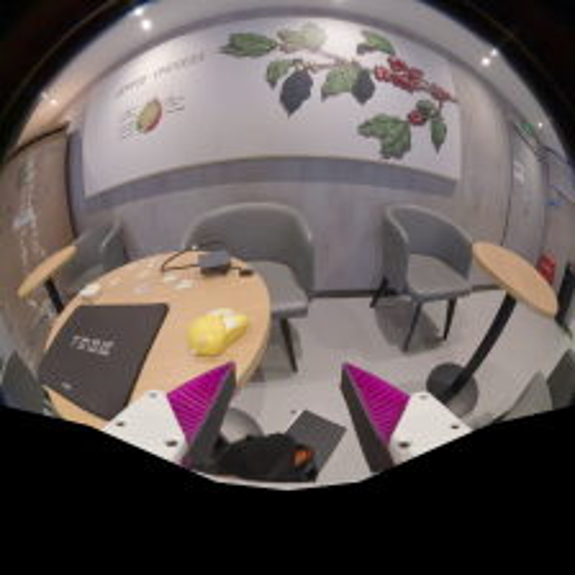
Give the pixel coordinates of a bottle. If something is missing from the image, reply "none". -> none
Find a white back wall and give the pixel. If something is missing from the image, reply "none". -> (206, 116)
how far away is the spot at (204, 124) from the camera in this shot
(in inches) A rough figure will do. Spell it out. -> forty inches
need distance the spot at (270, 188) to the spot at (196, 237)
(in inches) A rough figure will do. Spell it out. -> twenty-three inches
